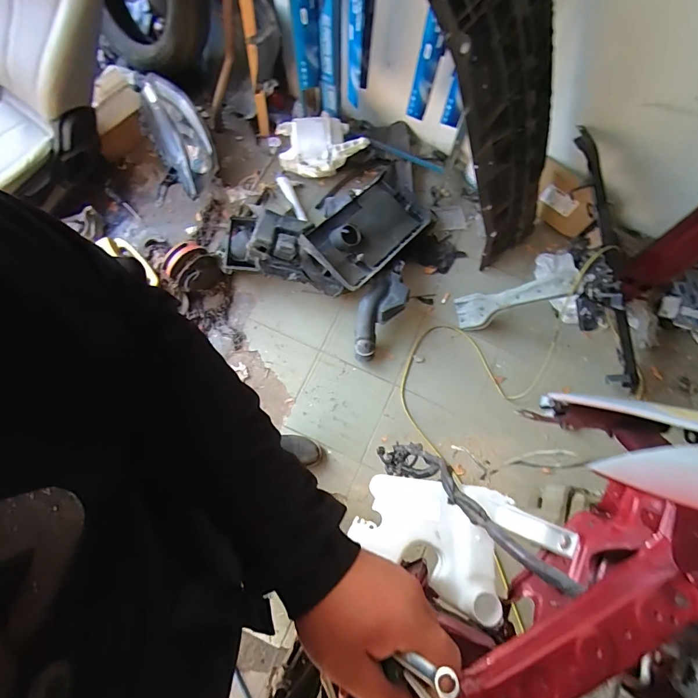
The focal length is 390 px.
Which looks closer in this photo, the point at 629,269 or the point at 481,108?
the point at 481,108

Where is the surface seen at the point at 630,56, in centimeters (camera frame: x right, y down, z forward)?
(85.1, -88.4, 119.0)

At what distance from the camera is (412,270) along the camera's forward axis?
1.51 meters

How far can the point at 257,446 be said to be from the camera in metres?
0.33

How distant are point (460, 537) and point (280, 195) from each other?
4.721 feet

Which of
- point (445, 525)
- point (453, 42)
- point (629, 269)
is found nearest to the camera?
point (445, 525)

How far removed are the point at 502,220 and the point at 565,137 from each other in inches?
14.39

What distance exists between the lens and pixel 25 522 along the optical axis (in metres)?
0.17

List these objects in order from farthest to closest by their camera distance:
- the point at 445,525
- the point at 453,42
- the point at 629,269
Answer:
1. the point at 629,269
2. the point at 453,42
3. the point at 445,525

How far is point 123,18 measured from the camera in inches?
55.99

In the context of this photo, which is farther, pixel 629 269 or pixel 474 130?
pixel 629 269

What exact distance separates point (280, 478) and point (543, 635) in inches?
10.22

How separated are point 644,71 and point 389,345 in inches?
45.85

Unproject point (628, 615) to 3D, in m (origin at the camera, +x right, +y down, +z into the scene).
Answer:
(0.234, 0.223, 0.331)

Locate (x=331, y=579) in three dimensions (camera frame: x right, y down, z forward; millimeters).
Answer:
(-13, 178, 304)

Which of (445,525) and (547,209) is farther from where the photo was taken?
(547,209)

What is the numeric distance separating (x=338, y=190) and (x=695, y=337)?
4.864ft

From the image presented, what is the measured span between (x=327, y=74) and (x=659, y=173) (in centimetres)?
120.9

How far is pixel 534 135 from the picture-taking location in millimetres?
1194

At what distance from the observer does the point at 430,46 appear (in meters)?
1.10

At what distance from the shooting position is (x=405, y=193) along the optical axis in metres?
1.55

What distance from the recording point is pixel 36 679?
0.17 metres

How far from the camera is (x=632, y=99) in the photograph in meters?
1.28
